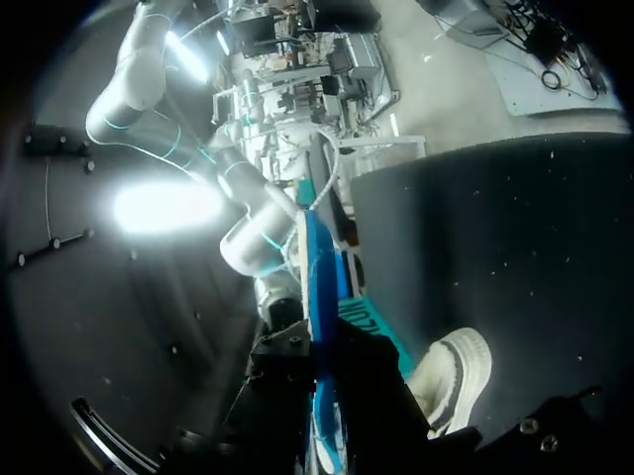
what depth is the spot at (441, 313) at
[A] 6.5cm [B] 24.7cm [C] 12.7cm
B
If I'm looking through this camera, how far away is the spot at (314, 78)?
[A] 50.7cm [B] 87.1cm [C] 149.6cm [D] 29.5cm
C
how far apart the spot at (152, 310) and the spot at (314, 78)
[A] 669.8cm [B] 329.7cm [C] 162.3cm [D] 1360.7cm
B
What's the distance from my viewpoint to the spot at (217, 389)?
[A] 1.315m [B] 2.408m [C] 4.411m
B
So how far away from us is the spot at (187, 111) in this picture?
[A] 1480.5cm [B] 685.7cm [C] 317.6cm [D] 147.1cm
C
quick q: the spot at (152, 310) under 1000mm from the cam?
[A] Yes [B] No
B
